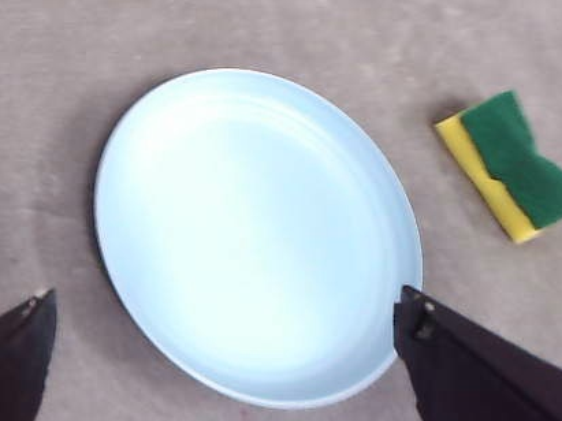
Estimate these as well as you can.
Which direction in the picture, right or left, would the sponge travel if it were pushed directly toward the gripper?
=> left
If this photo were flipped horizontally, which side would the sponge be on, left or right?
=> left
